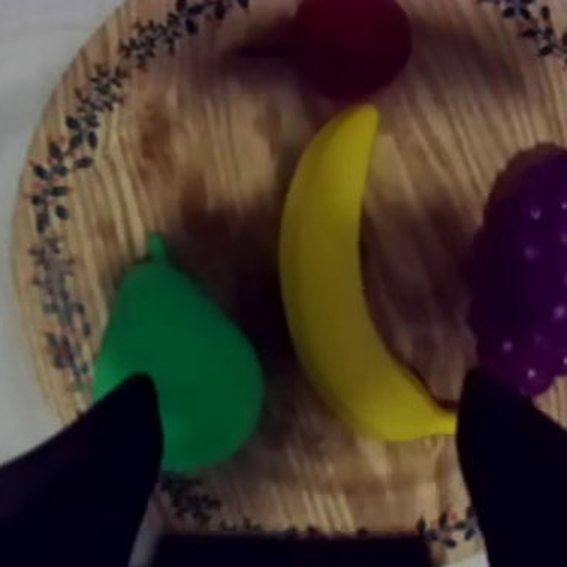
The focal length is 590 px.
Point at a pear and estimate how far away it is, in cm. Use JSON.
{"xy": [174, 362], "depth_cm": 19.5}
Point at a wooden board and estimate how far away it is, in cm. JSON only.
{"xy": [97, 165], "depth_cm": 22.5}
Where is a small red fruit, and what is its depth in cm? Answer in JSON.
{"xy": [350, 41], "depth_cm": 20.3}
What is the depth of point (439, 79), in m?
0.24
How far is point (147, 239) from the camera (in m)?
0.23
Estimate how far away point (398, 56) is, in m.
0.21
